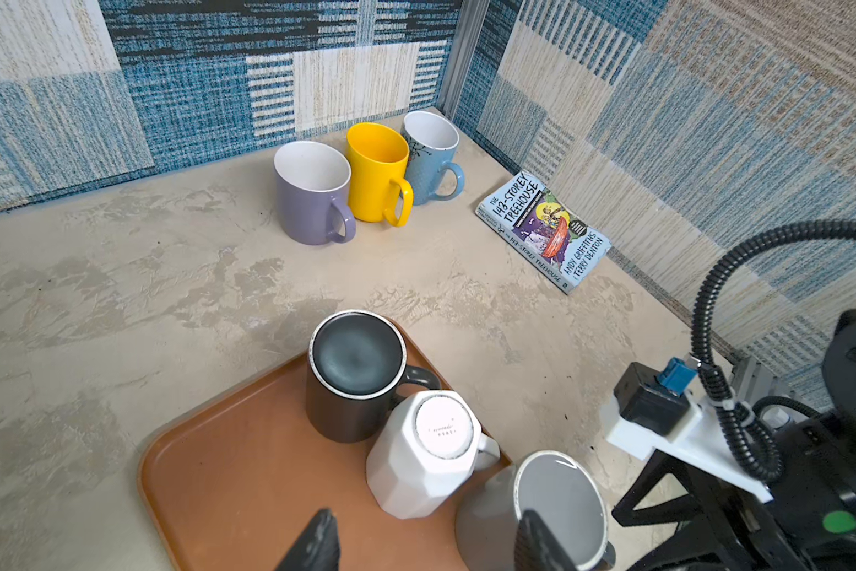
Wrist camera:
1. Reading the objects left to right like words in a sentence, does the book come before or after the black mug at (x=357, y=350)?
After.
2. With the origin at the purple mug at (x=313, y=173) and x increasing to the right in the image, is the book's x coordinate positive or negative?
Positive.
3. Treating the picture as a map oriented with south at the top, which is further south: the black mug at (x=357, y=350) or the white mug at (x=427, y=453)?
The black mug.
